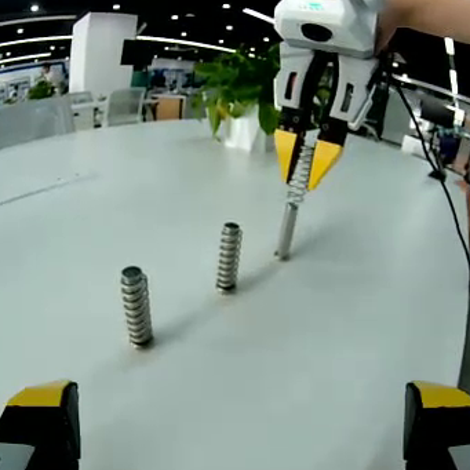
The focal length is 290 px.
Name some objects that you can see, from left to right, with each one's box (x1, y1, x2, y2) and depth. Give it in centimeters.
green potted plant: [28, 79, 55, 99], 213.8 cm
gray mesh chair: [105, 88, 145, 127], 263.0 cm
green potted plant: [194, 44, 280, 150], 58.9 cm

